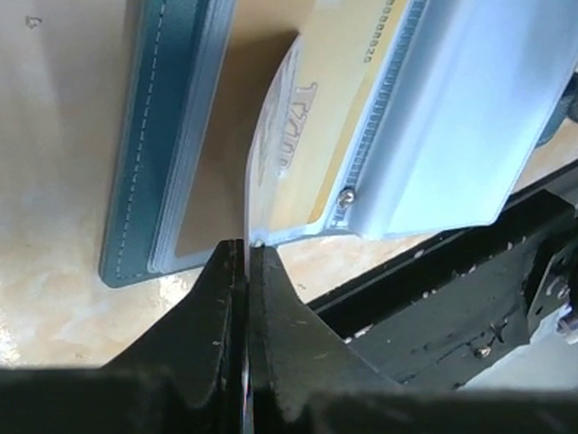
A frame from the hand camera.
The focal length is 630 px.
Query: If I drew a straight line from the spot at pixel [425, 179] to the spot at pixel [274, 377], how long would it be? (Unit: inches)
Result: 5.3 in
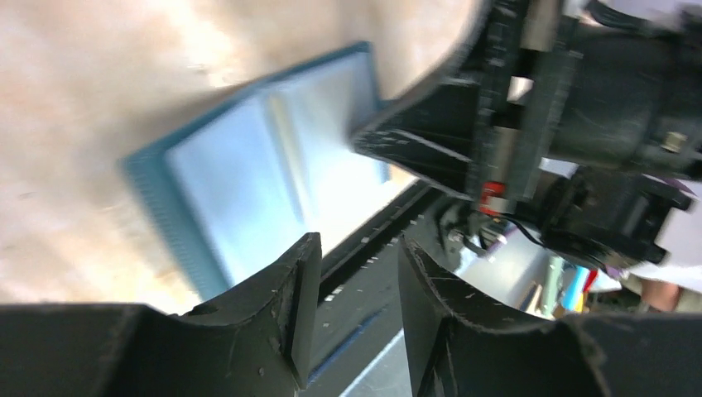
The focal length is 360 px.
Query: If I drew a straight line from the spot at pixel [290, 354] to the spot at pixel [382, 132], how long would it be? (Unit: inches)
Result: 5.6 in
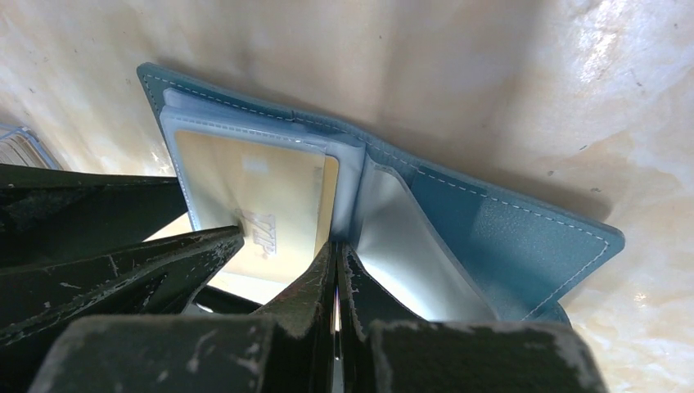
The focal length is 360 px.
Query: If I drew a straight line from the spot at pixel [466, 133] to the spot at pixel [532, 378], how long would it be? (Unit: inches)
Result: 3.1 in
